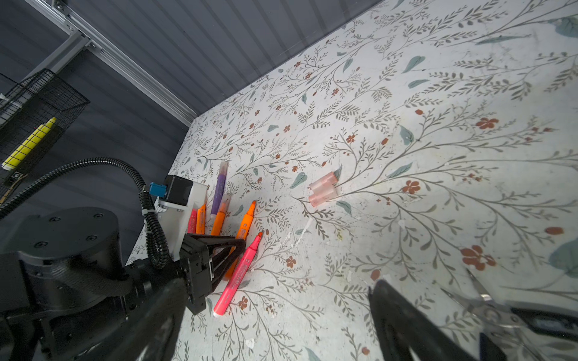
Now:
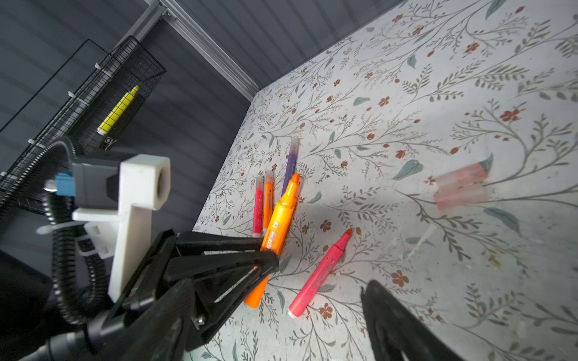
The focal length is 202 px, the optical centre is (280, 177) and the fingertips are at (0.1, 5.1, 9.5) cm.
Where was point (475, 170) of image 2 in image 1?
[330, 176]
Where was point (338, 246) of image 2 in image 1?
[252, 247]
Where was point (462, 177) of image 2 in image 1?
[324, 182]
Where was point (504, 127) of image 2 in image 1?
[348, 146]
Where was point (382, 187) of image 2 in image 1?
[283, 195]
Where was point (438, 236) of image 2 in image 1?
[313, 225]
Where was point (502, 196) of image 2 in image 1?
[345, 192]
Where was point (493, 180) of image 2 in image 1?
[341, 182]
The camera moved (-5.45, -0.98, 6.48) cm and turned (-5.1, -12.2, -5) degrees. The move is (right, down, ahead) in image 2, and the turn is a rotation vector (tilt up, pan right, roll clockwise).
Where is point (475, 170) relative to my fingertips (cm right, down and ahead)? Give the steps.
Match in image 1: (330, 176)
Lens distortion: small
With the camera's turn undone = (330, 176) rotated by (5.1, 12.2, 5) degrees = (380, 164)
Shift in x = 380 - 475 = -95 px
Pixels from centre = 380 - 280 = 100 px
Depth = (focal length * move right - pixels from centre * move ahead) / shift = (202 * (-5.45) - 100 * 6.48) / (-95) = (-1100.9 - 648) / (-95) = -1748.9 / (-95) = 18.4 cm
Right of the camera = (x - centre x) * depth / focal length = (475 - 280) * 18.4 / 202 = 17.8 cm
Down from the camera = (y - centre y) * depth / focal length = (170 - 177) * 18.4 / 202 = -0.6 cm
From the fingertips = (right, down, depth) - fingertips = (17.8, -0.6, 18.4) - (0.1, 5.1, 9.5) = (17.7, -5.7, 8.9) cm
Between the fingers? no
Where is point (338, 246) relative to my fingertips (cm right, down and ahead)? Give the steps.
Match in image 1: (252, 247)
Lens distortion: small
With the camera's turn undone = (252, 247) rotated by (5.1, 12.2, 5) degrees = (290, 226)
Shift in x = 290 - 338 = -48 px
Pixels from centre = 290 - 280 = 10 px
Depth = (focal length * move right - pixels from centre * move ahead) / shift = (202 * (-5.45) - 10 * 6.48) / (-48) = (-1100.9 - 64.8) / (-48) = -1165.7 / (-48) = 24.3 cm
Right of the camera ~ 7.0 cm
Down from the camera ~ 7.7 cm
From the fingertips = (right, down, depth) - fingertips = (7.0, 7.7, 24.3) - (0.1, 5.1, 9.5) = (6.9, 2.6, 14.8) cm
Between the fingers? no
